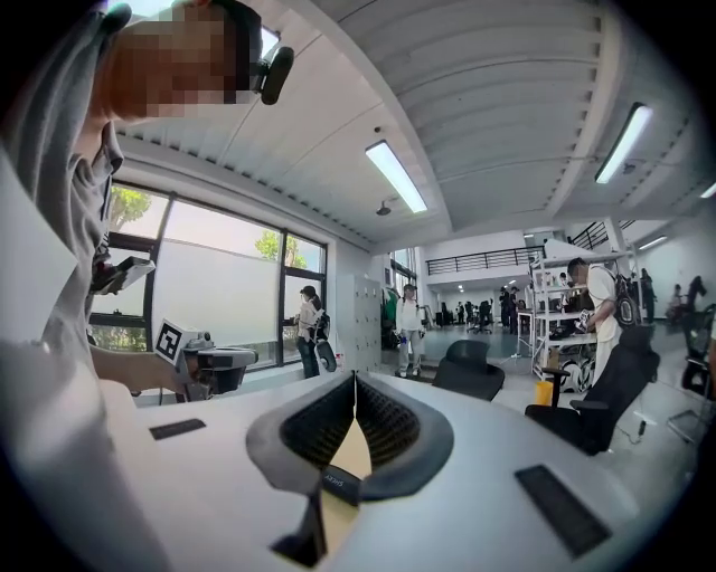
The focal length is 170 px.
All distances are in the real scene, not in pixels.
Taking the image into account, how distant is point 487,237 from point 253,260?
5423mm

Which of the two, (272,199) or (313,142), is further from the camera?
(272,199)

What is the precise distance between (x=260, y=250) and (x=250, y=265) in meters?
0.282

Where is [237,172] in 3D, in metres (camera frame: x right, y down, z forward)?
(-1.463, -1.455, 1.602)

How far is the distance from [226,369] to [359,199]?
2.624m

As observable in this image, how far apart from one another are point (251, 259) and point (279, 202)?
35.87 inches

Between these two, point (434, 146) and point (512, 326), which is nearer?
point (434, 146)

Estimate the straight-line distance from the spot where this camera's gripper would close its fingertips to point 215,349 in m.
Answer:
0.311

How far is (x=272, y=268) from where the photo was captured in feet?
8.136

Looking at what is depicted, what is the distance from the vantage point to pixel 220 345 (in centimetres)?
182.4

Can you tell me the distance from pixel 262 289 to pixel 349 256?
1.812 meters

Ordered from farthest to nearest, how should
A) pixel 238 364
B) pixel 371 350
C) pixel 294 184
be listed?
pixel 371 350 > pixel 294 184 > pixel 238 364

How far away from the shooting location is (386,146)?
3.656 ft

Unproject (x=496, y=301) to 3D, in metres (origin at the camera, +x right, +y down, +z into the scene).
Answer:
(4.522, 0.364, 4.572)

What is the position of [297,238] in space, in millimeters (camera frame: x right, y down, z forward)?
(-1049, -915, 2866)

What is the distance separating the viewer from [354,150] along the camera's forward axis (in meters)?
1.490

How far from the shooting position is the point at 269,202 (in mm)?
2024

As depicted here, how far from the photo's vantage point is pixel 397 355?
3491 millimetres

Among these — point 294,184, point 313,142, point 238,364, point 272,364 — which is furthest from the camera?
point 272,364

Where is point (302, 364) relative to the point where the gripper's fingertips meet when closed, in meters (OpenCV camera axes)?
(-0.843, 1.144, 2.410)

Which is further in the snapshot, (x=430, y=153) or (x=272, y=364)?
(x=272, y=364)

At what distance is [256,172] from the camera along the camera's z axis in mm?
1671

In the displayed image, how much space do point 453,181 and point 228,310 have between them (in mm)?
3438

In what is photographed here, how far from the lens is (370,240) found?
12.868 ft

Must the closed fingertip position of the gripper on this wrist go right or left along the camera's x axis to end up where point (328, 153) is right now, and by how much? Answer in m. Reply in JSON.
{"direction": "left", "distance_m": 0.289}

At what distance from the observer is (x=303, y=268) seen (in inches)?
117.20

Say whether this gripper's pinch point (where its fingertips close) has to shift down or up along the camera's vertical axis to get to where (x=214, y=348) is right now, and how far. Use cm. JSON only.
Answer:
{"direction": "down", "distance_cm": 6.4}
